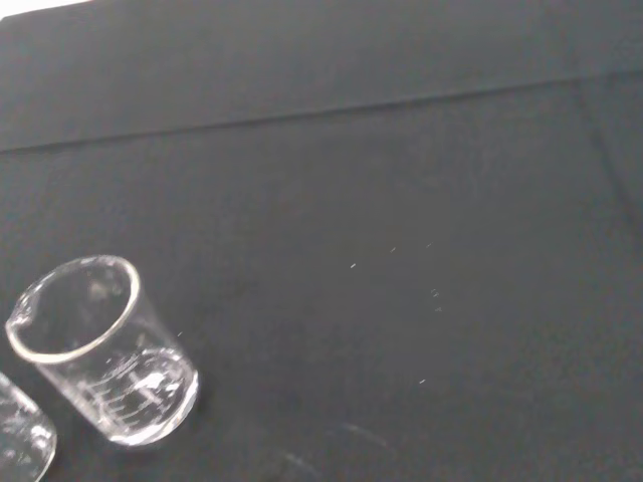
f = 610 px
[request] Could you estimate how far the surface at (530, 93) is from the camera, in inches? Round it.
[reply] 20in
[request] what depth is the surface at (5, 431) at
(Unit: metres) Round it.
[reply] 0.34m
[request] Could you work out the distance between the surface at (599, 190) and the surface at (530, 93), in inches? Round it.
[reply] 5in
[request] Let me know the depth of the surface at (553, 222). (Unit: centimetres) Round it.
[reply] 42cm
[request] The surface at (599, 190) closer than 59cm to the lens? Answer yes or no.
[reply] Yes
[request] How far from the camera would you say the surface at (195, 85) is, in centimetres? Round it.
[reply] 63cm
